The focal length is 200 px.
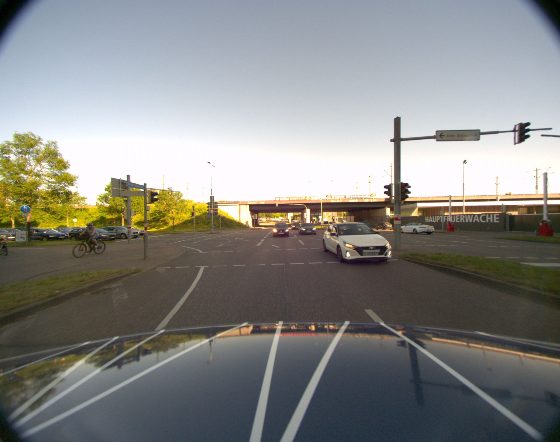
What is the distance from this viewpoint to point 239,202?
52216 mm

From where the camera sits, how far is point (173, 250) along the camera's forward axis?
43.8ft

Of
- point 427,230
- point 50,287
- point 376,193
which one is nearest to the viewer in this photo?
point 50,287

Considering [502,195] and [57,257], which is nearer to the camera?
[57,257]

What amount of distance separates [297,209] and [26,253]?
5470cm

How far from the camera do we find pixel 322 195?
4972cm

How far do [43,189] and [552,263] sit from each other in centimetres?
3448

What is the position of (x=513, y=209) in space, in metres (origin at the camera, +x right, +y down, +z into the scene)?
(44.79, -2.68, 37.86)

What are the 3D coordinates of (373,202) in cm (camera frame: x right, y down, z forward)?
(2355, -532, 5039)

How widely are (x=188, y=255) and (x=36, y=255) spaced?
8.37m

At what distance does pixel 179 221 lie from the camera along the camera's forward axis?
152ft

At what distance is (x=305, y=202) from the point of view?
165ft

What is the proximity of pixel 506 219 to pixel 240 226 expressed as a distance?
44252 mm

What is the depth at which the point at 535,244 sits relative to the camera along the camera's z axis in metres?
12.8

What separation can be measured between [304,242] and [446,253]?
8295 millimetres

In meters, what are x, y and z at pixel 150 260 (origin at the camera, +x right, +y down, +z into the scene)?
(-6.38, 1.81, 9.61)

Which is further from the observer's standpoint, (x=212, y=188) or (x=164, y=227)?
(x=164, y=227)

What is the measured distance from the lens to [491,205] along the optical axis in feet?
125

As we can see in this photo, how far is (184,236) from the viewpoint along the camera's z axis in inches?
982

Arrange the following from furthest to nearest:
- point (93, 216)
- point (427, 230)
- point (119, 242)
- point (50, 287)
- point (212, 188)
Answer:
point (93, 216)
point (212, 188)
point (427, 230)
point (119, 242)
point (50, 287)

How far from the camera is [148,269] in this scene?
773cm

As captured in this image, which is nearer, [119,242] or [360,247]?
[360,247]

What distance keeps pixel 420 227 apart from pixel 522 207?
138ft
